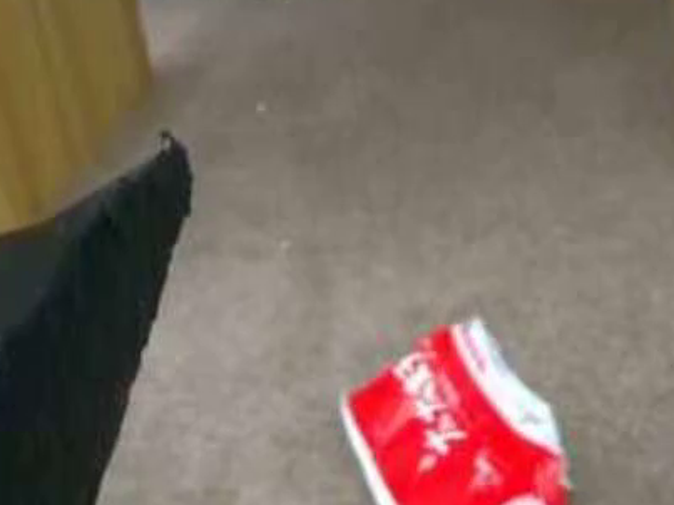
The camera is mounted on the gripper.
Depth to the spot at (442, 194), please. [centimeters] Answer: 69.5
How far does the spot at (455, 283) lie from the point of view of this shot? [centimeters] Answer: 60.3
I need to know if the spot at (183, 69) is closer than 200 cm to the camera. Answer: yes
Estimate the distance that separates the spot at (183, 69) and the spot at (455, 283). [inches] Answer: 20.4
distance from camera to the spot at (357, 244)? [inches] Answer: 26.3
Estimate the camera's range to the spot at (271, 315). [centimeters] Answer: 62.6
